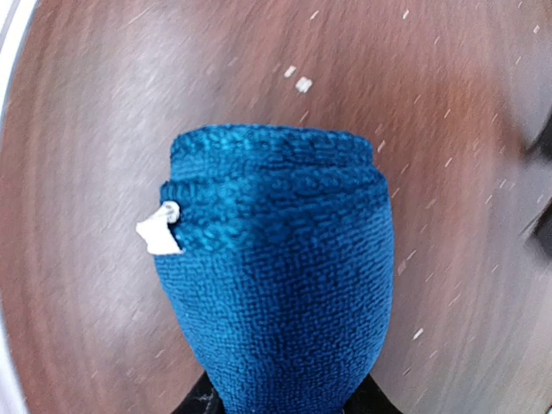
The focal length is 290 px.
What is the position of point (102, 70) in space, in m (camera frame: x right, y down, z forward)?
(-0.067, -0.050, 0.087)

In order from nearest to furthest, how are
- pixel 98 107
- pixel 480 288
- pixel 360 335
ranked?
pixel 360 335 < pixel 98 107 < pixel 480 288

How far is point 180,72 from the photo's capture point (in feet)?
0.305

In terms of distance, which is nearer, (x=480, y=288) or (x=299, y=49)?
(x=299, y=49)

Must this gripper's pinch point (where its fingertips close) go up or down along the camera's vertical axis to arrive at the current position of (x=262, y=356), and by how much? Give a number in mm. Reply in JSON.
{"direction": "up", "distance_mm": 25}

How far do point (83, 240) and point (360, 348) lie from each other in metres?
0.099

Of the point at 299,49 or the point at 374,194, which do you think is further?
the point at 299,49

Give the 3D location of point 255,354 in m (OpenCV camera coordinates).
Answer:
(-0.005, 0.029, 0.052)

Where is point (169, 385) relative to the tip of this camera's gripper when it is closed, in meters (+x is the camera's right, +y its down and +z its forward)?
(-0.049, 0.022, 0.010)

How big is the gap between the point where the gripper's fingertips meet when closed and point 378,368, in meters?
0.056

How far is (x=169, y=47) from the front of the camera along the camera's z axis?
0.299 feet

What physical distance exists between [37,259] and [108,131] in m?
0.061

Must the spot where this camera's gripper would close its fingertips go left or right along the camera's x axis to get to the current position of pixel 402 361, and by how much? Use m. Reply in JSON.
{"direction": "right", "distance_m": 0.058}

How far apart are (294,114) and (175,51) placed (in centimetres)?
5.0

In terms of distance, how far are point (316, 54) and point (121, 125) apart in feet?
0.251

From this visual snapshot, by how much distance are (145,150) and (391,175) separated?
9.2cm

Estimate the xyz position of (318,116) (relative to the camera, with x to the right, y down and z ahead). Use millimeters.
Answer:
(14, -32, 102)

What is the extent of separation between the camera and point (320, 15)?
0.099 meters

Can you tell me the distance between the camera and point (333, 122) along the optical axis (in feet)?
0.340

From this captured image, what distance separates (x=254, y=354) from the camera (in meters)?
0.052

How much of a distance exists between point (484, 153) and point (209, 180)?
0.432 ft

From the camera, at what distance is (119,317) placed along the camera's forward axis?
0.317 feet

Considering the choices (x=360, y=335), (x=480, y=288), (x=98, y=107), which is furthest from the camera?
(x=480, y=288)

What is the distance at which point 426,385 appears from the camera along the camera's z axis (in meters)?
0.125

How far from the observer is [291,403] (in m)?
0.054

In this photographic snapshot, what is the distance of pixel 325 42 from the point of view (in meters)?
0.100
